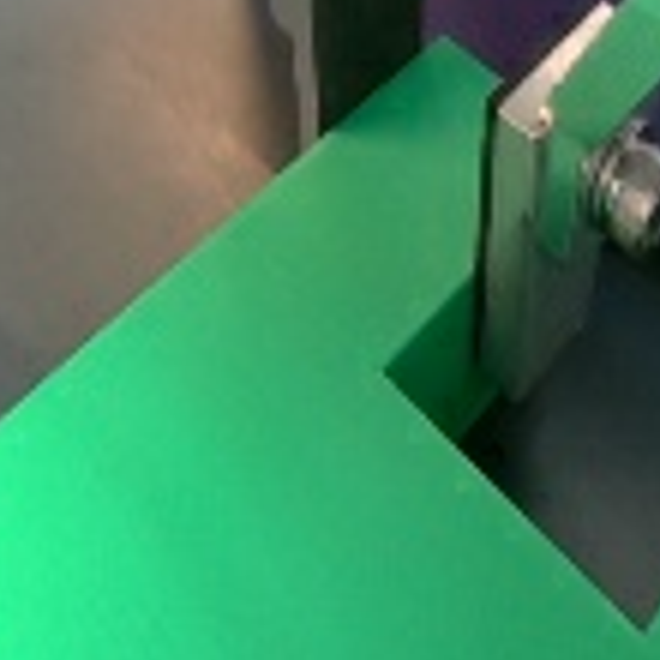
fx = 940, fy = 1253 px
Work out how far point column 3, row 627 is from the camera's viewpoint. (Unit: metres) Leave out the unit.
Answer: 0.106
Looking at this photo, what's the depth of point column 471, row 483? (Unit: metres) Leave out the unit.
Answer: 0.112
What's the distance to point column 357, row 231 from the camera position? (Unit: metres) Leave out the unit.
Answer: 0.133
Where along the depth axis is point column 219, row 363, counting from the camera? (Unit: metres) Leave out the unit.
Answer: 0.123
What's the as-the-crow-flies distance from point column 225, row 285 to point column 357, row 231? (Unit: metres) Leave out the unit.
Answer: 0.019
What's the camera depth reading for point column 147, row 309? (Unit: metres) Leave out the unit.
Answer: 0.129
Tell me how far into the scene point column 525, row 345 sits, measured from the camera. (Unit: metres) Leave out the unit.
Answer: 0.130
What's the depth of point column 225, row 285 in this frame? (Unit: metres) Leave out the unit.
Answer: 0.130
